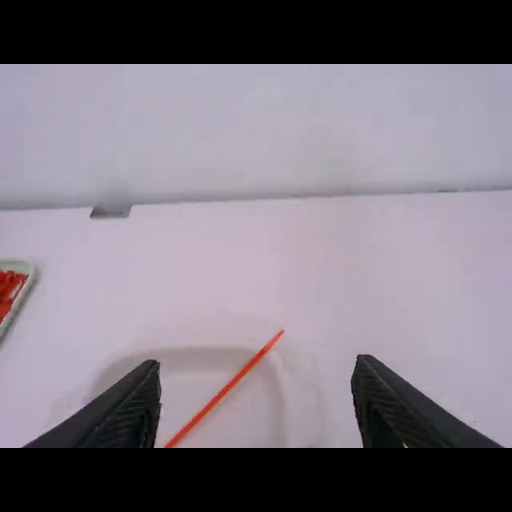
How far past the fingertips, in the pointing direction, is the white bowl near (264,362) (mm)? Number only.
174
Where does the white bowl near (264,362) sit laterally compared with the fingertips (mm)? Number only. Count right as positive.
+6
